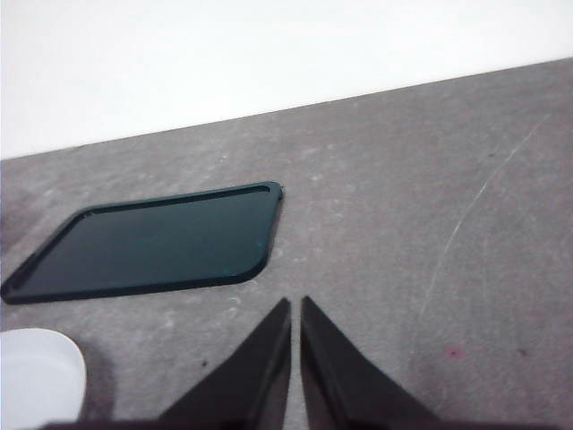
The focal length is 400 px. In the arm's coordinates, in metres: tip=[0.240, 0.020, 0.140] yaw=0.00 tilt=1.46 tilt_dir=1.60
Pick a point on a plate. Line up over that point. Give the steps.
Plate: at (42, 360)
Where the gripper would land: below the image
Error right in the image ≈ -0.218 m
Error up in the image ≈ 0.117 m
Image right, in the arm's axes = (cos(yaw), sin(yaw)) = (cos(0.00), sin(0.00)) = (1.000, 0.000)
Image up, in the arm's axes = (-sin(yaw), cos(yaw)) = (0.000, 1.000)
Move = error right · image right + error up · image up = -0.218 · (1.000, 0.000) + 0.117 · (0.000, 1.000) = (-0.218, 0.117) m
Goal = tip + move = (0.240, 0.020) + (-0.218, 0.117) = (0.022, 0.137) m
Distance to move = √((-0.218)² + 0.117²) = 0.247 m
Lined up before moving (within 0.02 m)? 0.247 ≥ 0.02, so no
